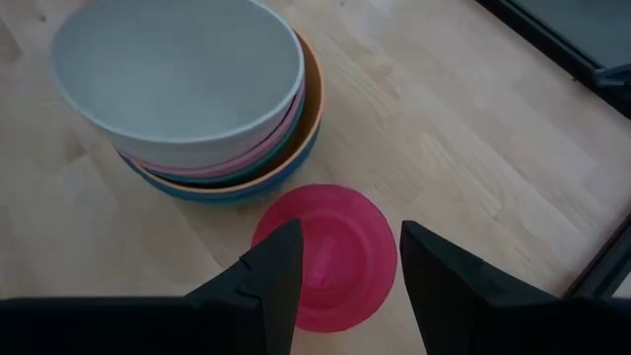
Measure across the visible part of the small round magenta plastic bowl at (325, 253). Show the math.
Real size: about 12.5 cm
Edges: (294, 189), (367, 318)
Size in pixels = sqrt((367 - 294)^2 + (318 - 189)^2) = 148 px
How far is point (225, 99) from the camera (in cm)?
23.3
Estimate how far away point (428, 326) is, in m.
0.082
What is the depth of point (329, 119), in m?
0.360
